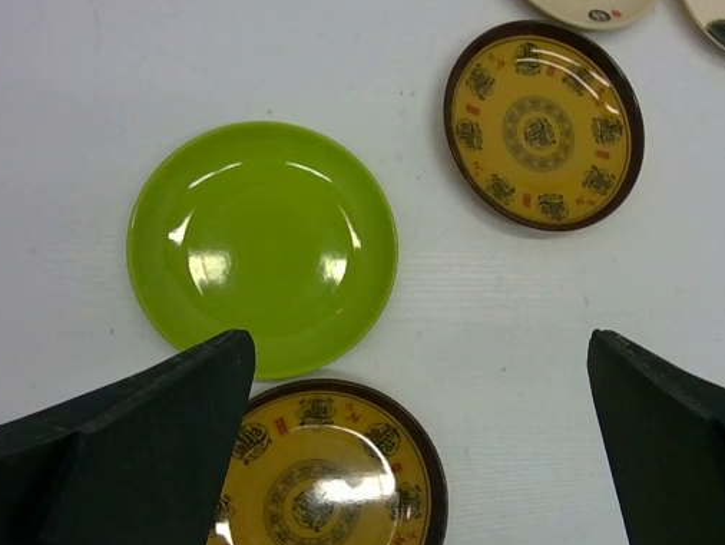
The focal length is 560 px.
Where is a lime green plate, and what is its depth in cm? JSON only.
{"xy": [262, 245], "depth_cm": 32.9}
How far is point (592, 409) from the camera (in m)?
0.380
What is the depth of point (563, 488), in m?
0.368
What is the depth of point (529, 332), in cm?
37.4
